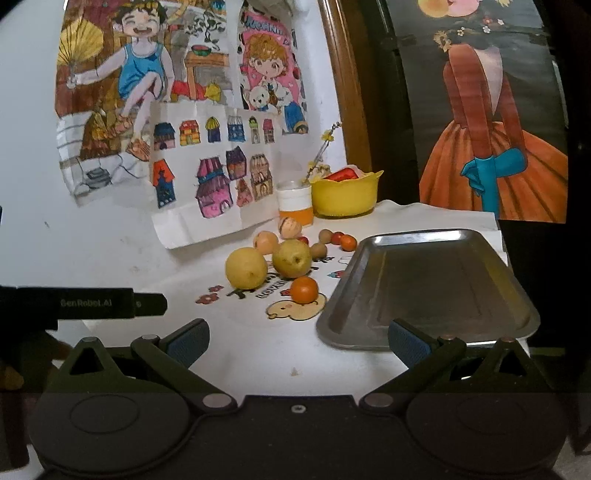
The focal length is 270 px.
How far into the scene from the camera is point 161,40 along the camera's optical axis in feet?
1.123

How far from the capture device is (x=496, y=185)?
74.8 centimetres

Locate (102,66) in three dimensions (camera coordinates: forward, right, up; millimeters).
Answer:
(269, -306, 293)

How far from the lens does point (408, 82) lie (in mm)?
778

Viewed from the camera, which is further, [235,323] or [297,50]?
[297,50]

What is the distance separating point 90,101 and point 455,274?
0.568m

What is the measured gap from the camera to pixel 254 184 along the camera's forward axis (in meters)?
0.581

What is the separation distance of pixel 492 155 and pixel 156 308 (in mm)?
1003

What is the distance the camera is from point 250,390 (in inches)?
7.38

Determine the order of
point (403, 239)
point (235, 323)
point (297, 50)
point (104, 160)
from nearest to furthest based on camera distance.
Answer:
point (235, 323), point (104, 160), point (403, 239), point (297, 50)

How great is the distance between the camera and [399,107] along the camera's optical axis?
83.4 cm

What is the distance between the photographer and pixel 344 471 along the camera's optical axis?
36mm

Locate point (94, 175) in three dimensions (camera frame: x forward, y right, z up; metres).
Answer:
(0.313, -0.302, 0.117)

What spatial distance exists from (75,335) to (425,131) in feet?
3.547

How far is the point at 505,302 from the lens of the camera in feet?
0.708

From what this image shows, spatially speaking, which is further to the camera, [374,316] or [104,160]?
[104,160]

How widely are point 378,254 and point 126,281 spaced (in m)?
0.398

